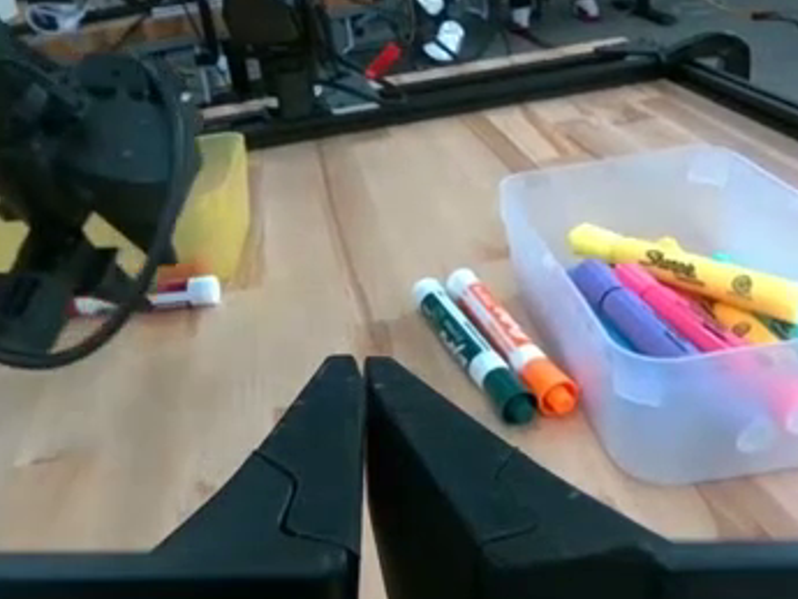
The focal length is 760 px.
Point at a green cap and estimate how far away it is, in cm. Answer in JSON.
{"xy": [514, 398], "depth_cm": 32.7}
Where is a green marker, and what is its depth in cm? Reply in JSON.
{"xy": [477, 357], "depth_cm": 35.5}
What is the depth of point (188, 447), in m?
0.358
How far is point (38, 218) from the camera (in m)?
0.361
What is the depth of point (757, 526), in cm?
26.9
